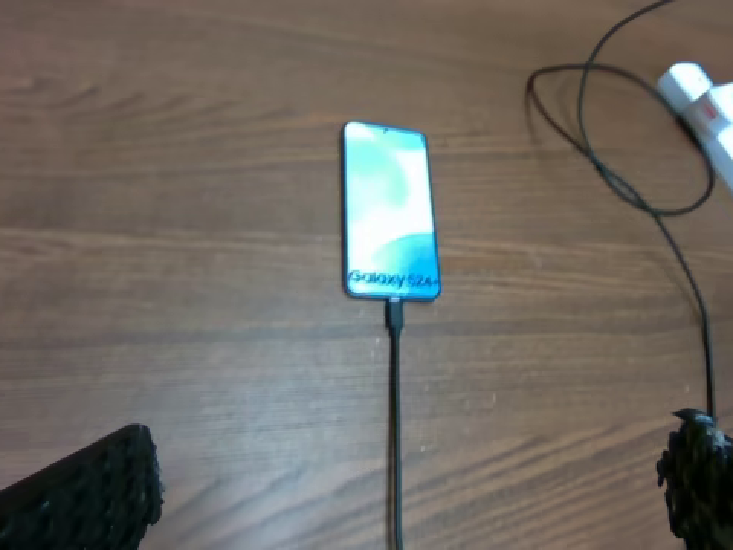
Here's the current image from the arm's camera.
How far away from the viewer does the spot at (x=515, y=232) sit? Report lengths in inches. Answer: 17.1
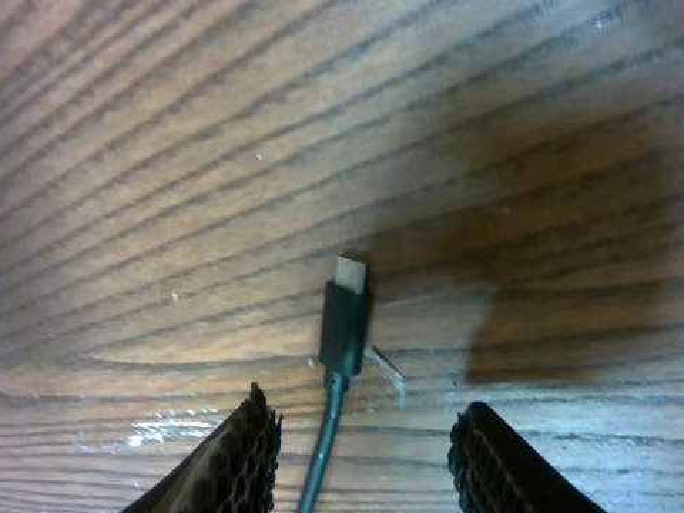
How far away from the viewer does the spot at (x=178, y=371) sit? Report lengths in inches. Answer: 5.6
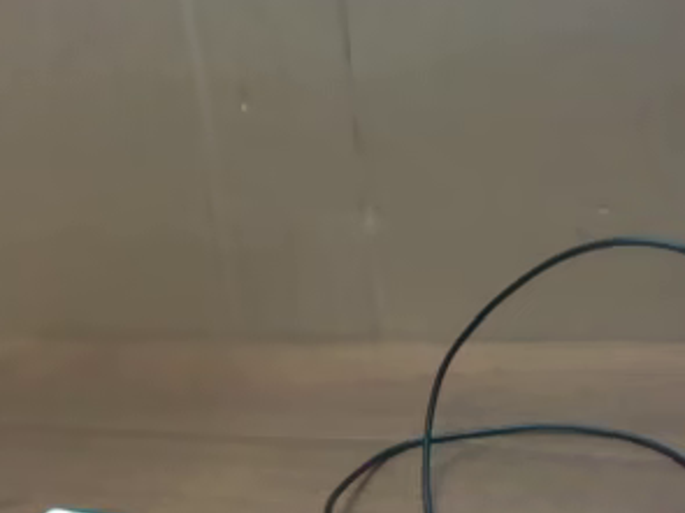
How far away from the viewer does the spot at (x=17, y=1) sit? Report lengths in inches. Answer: 26.7
